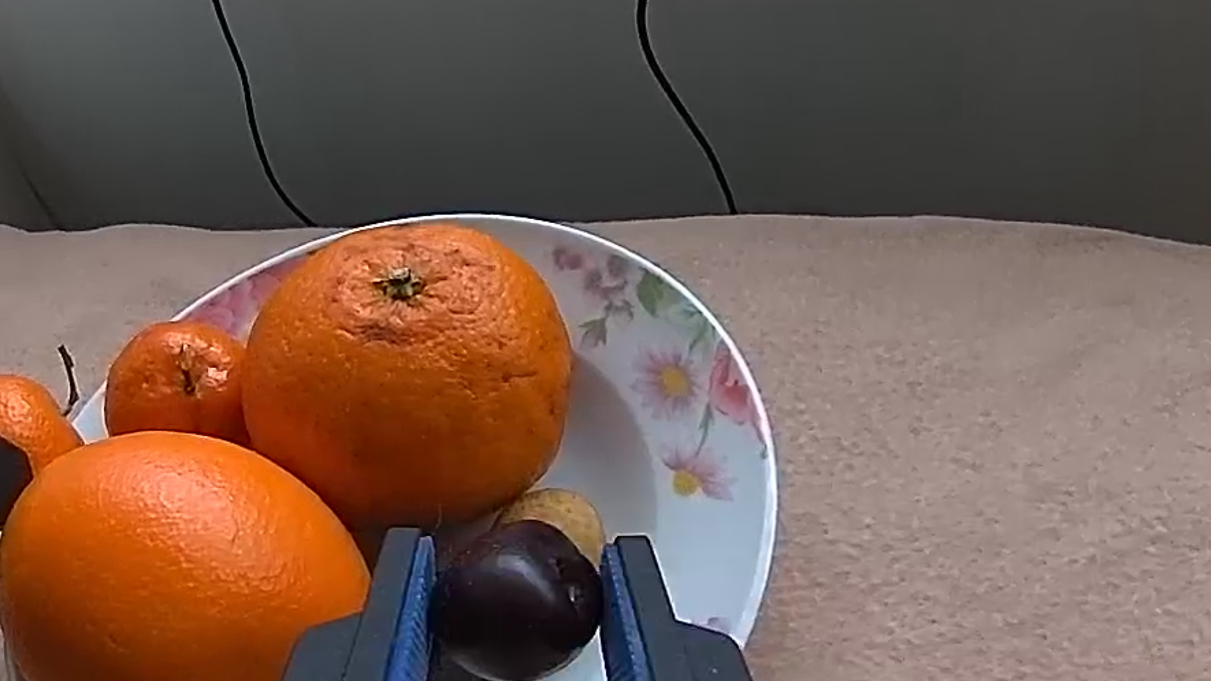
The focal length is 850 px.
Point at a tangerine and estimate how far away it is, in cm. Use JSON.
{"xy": [407, 367], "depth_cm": 15.9}
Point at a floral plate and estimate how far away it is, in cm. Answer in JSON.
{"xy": [665, 435], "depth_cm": 17.7}
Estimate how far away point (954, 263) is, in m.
0.22
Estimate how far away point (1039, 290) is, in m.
0.20
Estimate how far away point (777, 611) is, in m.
0.16
